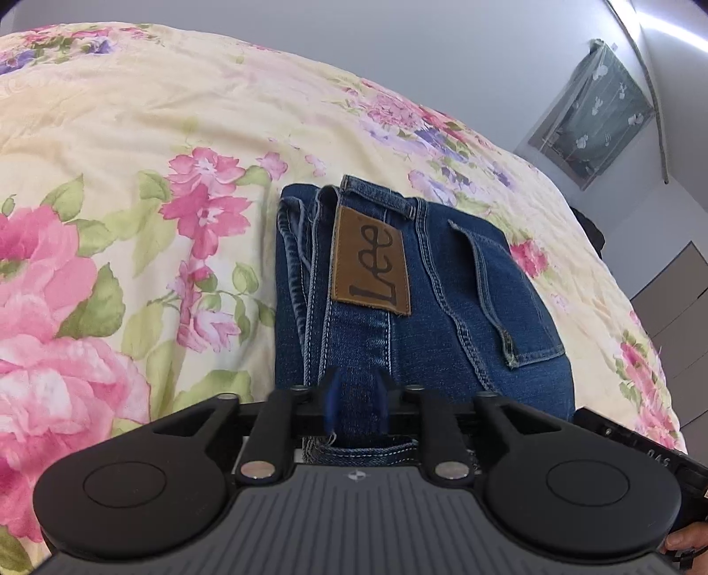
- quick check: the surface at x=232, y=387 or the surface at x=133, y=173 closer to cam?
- the surface at x=232, y=387
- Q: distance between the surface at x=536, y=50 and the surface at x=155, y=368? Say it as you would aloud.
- two thousand two hundred eighty-five millimetres
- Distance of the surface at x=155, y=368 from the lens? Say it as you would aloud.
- one hundred thirty-nine millimetres
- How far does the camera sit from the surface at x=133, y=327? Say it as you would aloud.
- one hundred forty-six millimetres
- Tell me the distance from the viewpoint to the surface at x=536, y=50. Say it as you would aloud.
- one thousand three hundred fifty millimetres
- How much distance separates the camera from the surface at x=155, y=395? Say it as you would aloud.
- one hundred thirty-one millimetres
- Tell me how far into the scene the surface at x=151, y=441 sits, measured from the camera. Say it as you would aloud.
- sixty millimetres
